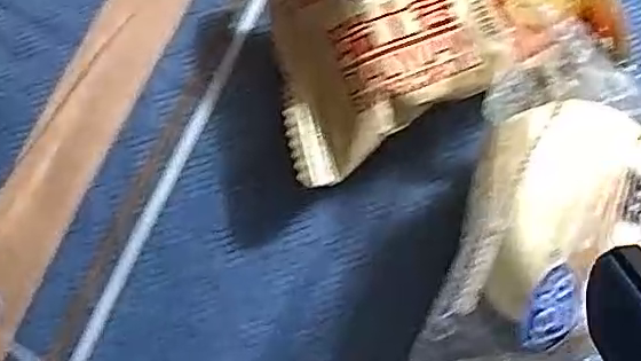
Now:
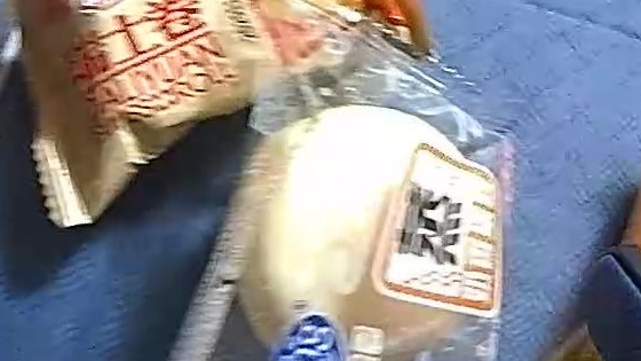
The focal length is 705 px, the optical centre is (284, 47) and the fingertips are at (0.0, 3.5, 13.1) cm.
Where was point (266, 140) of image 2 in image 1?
[495, 124]
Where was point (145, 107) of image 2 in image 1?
[403, 85]
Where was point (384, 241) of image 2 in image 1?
[610, 211]
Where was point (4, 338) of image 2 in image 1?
[221, 288]
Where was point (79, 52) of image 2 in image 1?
[344, 31]
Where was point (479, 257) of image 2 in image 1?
out of view
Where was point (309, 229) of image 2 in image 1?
[552, 196]
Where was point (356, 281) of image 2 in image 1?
[590, 241]
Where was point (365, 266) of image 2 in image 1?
[596, 229]
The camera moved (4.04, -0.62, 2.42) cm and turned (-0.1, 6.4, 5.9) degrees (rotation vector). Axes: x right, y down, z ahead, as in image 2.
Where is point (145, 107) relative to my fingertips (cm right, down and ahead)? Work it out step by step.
Same point in image 1: (403, 85)
Lens distortion: small
Corrected for the turn = (403, 85) rotated by (0.1, -6.4, -5.9) degrees = (326, 75)
Disparity in x = 326 − 145 = 181 px
Pixels from centre = 326 − 284 = 42 px
Depth = (focal length × move right − pixels from centre × move ahead) ÷ disparity = (705 × 4.04 − 42 × 2.42) ÷ 181 = (2848.2 − 101.64) ÷ 181 = 2746.56 ÷ 181 = 15.2 cm
Right of the camera = (x − centre x) × depth ÷ focal length = (145 − 284) × 15.2 ÷ 705 = -3.0 cm
Down from the camera = (y − centre y) × depth ÷ focal length = (107 − 47) × 15.2 ÷ 705 = 1.3 cm
From the fingertips = (right, down, depth) − fingertips = (-3.0, 1.3, 15.2) − (0.0, 3.5, 13.1) = (-3.0, -2.2, 2.1) cm
Between the fingers? no
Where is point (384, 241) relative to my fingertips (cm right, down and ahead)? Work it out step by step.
Same point in image 1: (610, 211)
Lens distortion: too large to triangulate
Depth by eye ≈ 12.3 cm
Right of the camera = (x − centre x) × depth ÷ focal length = (384 − 284) × 12.3 ÷ 705 = 1.7 cm
Down from the camera = (y − centre y) × depth ÷ focal length = (241 − 47) × 12.3 ÷ 705 = 3.4 cm
From the fingertips = (right, down, depth) − fingertips = (1.7, 3.4, 12.3) − (0.0, 3.5, 13.1) = (1.7, -0.1, -0.8) cm
Between the fingers? yes
